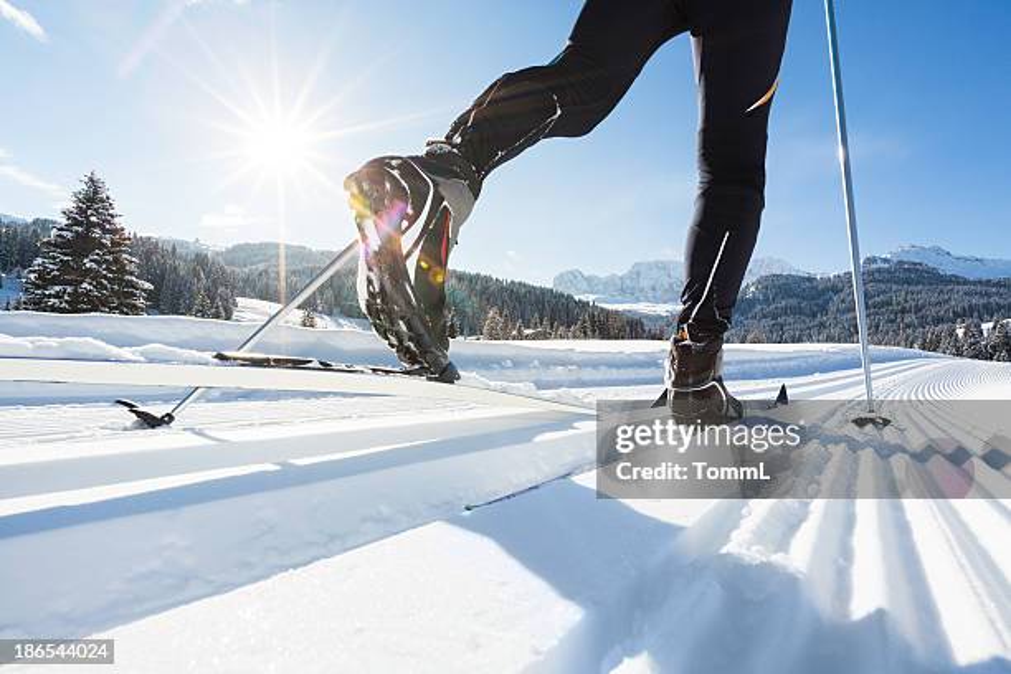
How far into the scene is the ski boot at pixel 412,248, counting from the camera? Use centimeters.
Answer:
97.9
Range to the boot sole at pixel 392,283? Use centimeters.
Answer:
97.2
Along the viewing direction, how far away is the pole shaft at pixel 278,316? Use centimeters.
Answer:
115.8
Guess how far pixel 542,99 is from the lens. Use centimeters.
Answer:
99.8
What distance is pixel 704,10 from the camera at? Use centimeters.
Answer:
102.7
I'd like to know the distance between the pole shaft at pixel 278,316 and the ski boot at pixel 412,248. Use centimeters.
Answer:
32.5
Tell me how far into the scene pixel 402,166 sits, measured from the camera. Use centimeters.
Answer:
98.0
